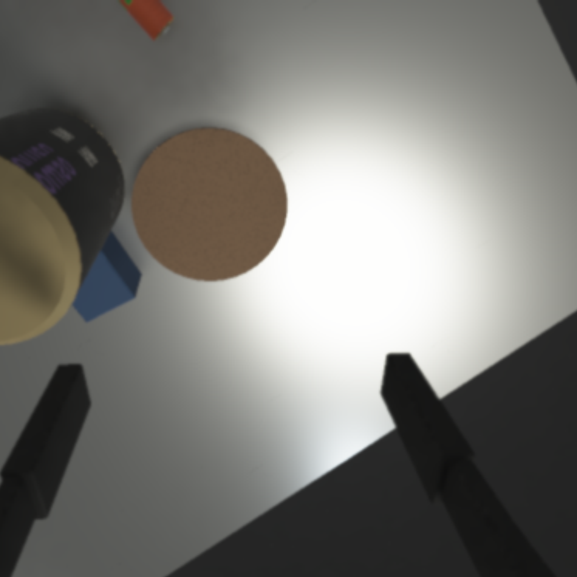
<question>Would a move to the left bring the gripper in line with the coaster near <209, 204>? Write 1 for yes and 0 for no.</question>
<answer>1</answer>
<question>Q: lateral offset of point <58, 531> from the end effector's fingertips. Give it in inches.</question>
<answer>Relative to the jaws, the side-to-side position of point <58, 531> is 6 in to the left.</answer>
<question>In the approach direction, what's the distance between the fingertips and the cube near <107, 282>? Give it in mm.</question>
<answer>Depth-wise, along the approach, the cube near <107, 282> lies in front of the fingers by 109 mm.</answer>
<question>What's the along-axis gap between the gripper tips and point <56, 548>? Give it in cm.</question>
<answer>The axial distance from the jaws to point <56, 548> is 14 cm.</answer>
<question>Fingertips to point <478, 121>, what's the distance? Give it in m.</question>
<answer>The separation between the fingertips and point <478, 121> measures 0.21 m.</answer>
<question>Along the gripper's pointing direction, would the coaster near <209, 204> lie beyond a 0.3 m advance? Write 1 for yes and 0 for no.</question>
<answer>0</answer>
